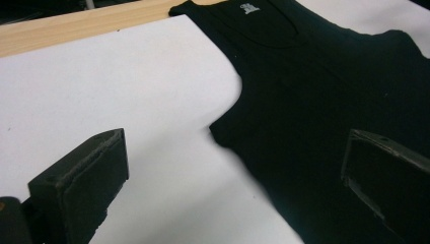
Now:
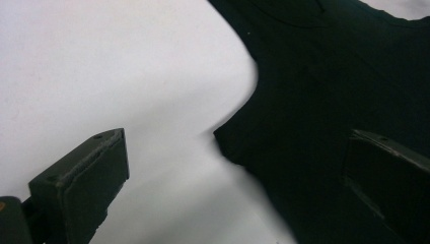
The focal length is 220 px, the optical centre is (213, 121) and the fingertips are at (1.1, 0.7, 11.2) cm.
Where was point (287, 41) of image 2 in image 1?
[266, 60]
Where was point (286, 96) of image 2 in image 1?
[263, 101]
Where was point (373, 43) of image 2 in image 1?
[338, 56]
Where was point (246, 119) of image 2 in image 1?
[232, 118]
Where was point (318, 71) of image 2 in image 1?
[290, 81]
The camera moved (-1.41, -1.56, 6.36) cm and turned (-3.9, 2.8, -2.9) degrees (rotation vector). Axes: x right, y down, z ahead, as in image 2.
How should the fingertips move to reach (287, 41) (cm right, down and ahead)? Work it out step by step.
Match in image 1: (266, 60)
Lens distortion: small
Corrected for the turn = (266, 60) rotated by (3.9, -2.8, 2.9) degrees = (259, 47)
Shift in x = 259 − 287 = -28 px
Pixels from centre = 259 − 213 = 46 px
Depth = (focal length × move right − pixels from centre × move ahead) ÷ shift = (220 × (-1.41) − 46 × 6.36) ÷ (-28) = (-310.2 − 292.56) ÷ (-28) = -602.76 ÷ (-28) = 21.5 cm
Right of the camera = (x − centre x) × depth ÷ focal length = (287 − 213) × 21.5 ÷ 220 = 7.2 cm
Down from the camera = (y − centre y) × depth ÷ focal length = (41 − 121) × 21.5 ÷ 220 = -7.8 cm
From the fingertips = (right, down, depth) − fingertips = (7.2, -7.8, 21.5) − (1.1, 0.7, 11.2) = (6.1, -8.5, 10.3) cm
Between the fingers? no
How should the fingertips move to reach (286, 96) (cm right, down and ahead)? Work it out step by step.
Match in image 1: (263, 101)
Lens distortion: small
Corrected for the turn = (263, 101) rotated by (3.9, -2.8, 2.9) degrees = (253, 88)
Shift in x = 253 − 286 = -33 px
Pixels from centre = 253 − 213 = 40 px
Depth = (focal length × move right − pixels from centre × move ahead) ÷ shift = (220 × (-1.41) − 40 × 6.36) ÷ (-33) = (-310.2 − 254.4) ÷ (-33) = -564.6 ÷ (-33) = 17.1 cm
Right of the camera = (x − centre x) × depth ÷ focal length = (286 − 213) × 17.1 ÷ 220 = 5.7 cm
Down from the camera = (y − centre y) × depth ÷ focal length = (96 − 121) × 17.1 ÷ 220 = -1.9 cm
From the fingertips = (right, down, depth) − fingertips = (5.7, -1.9, 17.1) − (1.1, 0.7, 11.2) = (4.6, -2.6, 5.9) cm
Between the fingers? no
